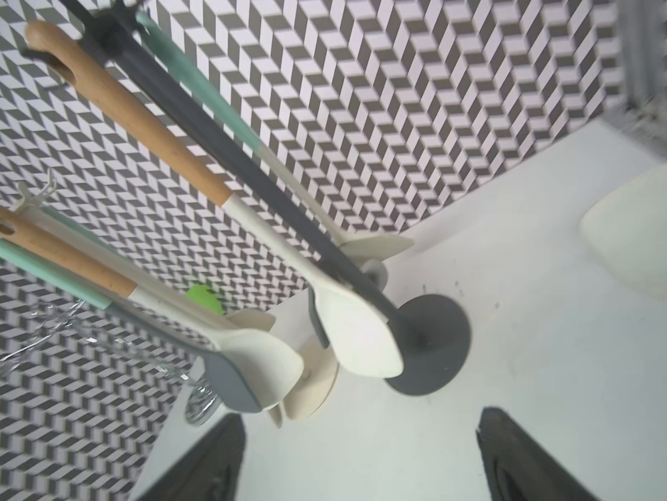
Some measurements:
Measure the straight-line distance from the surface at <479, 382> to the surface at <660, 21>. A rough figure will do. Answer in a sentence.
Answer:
That's roughly 18 inches.
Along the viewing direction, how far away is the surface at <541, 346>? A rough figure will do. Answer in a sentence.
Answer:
That's 11 inches.
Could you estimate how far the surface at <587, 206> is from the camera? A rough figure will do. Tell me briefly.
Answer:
Maybe 13 inches.
